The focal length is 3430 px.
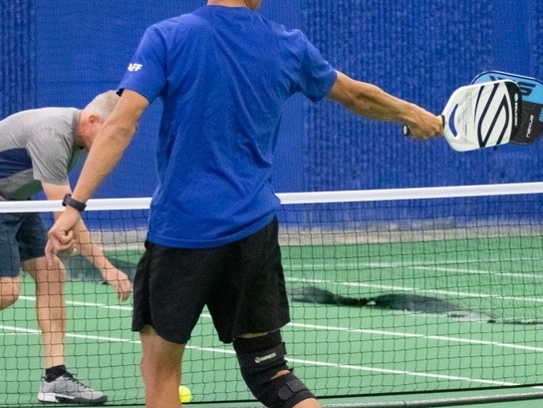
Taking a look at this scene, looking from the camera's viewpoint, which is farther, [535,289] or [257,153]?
[535,289]

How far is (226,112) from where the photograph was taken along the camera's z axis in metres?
10.0

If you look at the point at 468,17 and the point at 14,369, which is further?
the point at 468,17

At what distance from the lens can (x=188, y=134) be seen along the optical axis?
10.0 metres

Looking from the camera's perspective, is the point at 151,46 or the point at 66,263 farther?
the point at 66,263

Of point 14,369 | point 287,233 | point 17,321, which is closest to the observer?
point 14,369

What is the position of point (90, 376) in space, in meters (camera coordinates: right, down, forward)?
(-0.97, 0.92, 18.34)

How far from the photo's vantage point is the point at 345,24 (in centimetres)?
3447

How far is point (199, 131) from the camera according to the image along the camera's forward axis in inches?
395

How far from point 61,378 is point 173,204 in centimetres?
633

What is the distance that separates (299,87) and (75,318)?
11.5 meters

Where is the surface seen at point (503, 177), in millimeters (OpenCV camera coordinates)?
(2365, -273, 34907)

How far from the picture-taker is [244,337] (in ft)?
34.0

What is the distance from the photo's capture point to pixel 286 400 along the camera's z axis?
1025 cm

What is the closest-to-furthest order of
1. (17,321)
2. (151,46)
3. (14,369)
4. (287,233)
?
(151,46)
(14,369)
(17,321)
(287,233)

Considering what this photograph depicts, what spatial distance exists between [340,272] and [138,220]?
3542 mm

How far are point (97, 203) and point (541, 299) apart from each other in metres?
10.9

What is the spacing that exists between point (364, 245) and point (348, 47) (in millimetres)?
3451

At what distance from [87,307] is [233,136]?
13825mm

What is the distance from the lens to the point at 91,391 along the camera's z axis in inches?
637

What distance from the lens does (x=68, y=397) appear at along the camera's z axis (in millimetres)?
16116

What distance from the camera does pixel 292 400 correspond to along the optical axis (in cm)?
1023

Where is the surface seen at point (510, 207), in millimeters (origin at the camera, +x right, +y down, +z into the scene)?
(2339, 40, 33520)
